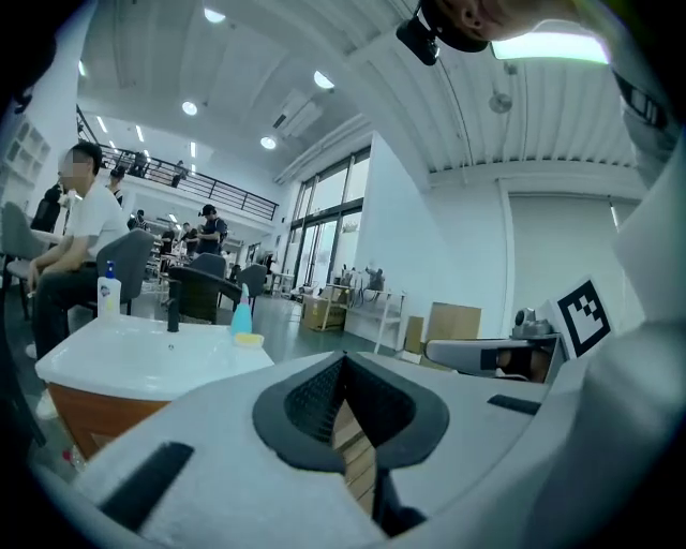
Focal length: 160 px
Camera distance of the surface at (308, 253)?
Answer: 4.619 meters
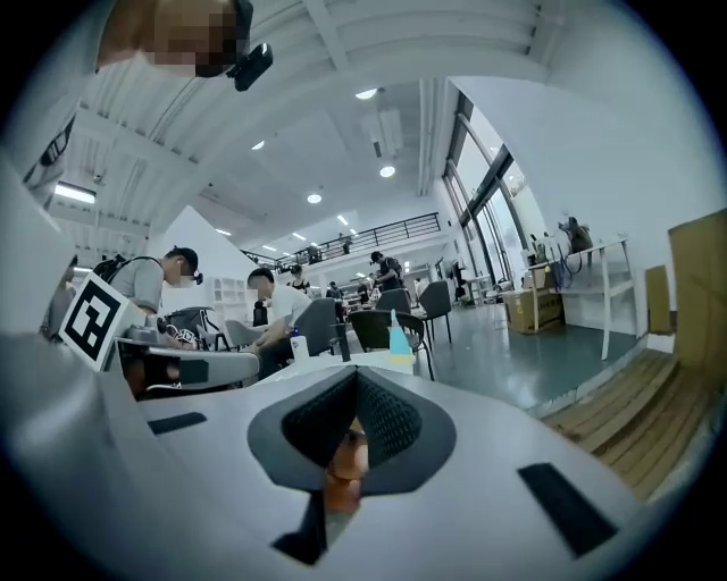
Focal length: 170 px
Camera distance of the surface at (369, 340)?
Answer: 1.078 meters
